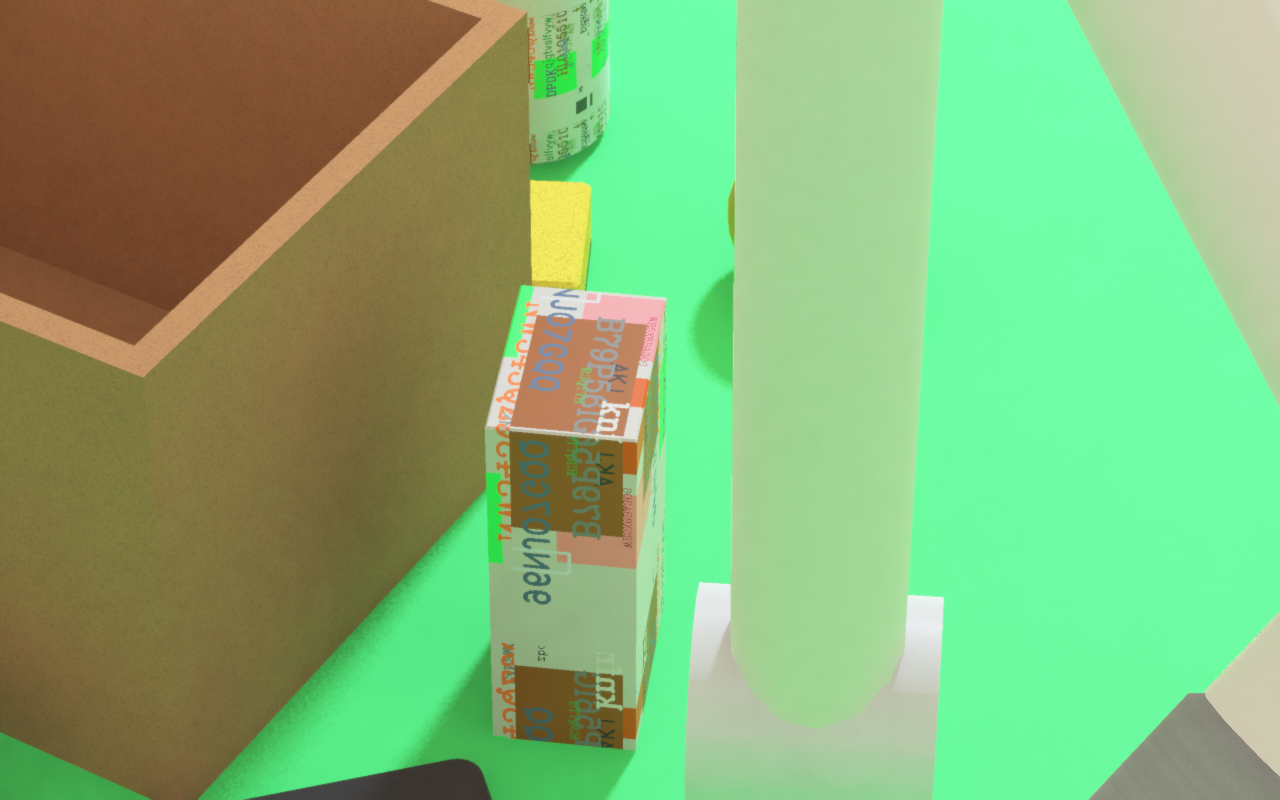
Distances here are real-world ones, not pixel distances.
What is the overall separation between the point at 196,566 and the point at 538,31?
1.347 feet

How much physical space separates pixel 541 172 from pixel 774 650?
56.1cm

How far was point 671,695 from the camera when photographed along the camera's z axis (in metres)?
1.698

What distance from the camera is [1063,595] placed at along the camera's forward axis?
5.720 ft

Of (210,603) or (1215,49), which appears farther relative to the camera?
(210,603)

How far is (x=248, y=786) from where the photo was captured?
5.442 feet

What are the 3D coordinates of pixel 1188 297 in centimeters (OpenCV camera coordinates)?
(24.3, -4.5, 189.2)

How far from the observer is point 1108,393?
6.041 feet

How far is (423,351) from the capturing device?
169.6 cm

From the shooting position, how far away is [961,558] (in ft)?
5.775

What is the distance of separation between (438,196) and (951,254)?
0.334 metres

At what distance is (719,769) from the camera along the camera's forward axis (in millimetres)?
1474

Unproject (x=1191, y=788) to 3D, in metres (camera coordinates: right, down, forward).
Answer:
(0.124, 0.088, 0.960)

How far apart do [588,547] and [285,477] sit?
12.1 centimetres

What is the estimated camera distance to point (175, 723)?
5.301 feet

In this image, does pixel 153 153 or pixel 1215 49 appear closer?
pixel 1215 49

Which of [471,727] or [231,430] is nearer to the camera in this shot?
[231,430]
